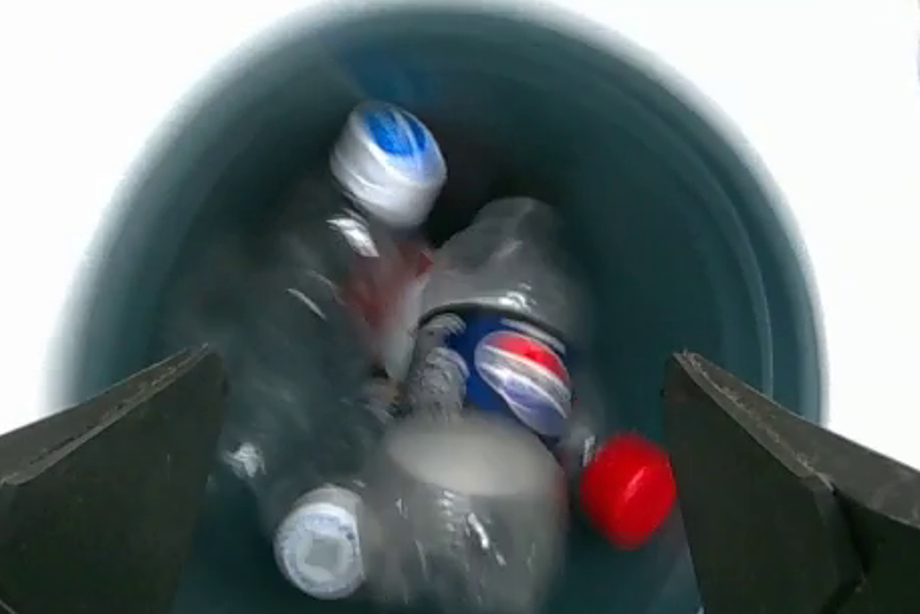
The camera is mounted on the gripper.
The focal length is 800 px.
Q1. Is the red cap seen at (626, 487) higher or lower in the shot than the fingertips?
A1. Lower

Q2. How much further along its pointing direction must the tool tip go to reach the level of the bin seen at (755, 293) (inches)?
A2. About 3.5 in

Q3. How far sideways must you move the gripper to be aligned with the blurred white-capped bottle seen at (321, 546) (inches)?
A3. Left: 1.8 in

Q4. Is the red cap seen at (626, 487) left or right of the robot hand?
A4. Right

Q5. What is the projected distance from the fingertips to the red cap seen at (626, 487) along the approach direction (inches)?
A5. About 1.7 in

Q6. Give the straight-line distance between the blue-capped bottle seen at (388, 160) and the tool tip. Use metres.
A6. About 0.151 m

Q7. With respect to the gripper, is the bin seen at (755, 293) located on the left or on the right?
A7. Right

